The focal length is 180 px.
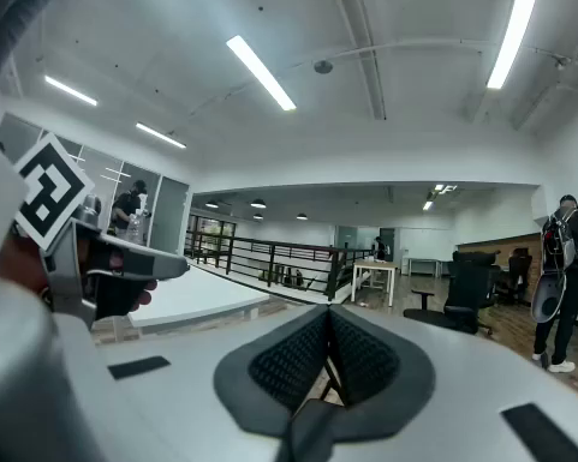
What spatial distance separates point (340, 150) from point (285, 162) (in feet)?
4.153

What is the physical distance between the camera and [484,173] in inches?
66.94

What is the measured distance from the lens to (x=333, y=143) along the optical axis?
3221 mm

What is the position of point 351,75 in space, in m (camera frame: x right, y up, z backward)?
(0.843, 2.377, -2.060)

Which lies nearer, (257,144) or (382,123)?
(382,123)

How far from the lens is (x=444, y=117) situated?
206.0 cm

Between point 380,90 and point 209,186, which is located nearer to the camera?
point 380,90

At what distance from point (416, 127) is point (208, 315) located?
3687 millimetres

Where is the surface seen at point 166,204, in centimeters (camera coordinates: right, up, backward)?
(-382.7, 74.4, -527.2)

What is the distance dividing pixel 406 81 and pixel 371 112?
0.853m

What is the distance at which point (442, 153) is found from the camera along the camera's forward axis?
2.107 metres

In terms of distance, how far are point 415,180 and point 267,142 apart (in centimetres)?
341.2

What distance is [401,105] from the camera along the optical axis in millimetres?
2261

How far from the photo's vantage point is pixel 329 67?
1475 millimetres

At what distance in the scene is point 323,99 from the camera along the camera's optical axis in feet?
8.931

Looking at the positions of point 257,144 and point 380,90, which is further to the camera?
point 257,144

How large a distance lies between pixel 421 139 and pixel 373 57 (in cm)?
161.0

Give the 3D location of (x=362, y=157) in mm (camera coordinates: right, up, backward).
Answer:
(1284, 1322, -2892)

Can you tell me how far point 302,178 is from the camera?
11.644ft

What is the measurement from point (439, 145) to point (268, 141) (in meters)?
3.670

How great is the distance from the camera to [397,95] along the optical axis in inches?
82.73
